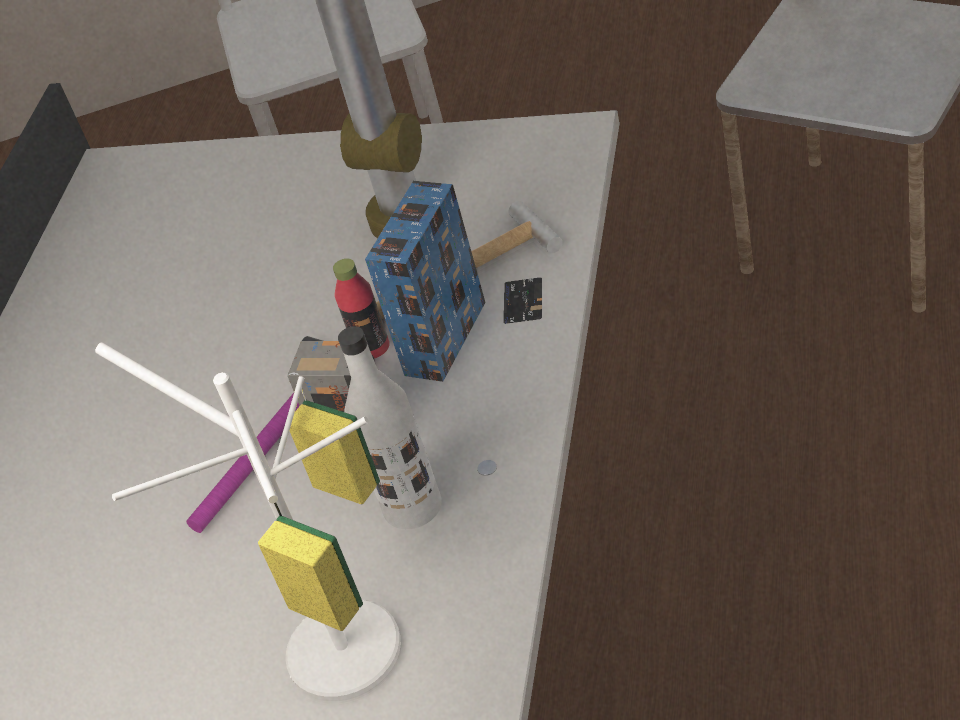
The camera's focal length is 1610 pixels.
The camera sees the sponge @ (311, 572) at a depth of 1.5m.
The distance of the spot at (314, 390) from the box @ (426, 280) is about 0.2m.
The distance of the coin @ (487, 467) from the sponge @ (311, 572) is about 0.6m.
Looking through the camera, the coin @ (487, 467) is about 2.0m away.
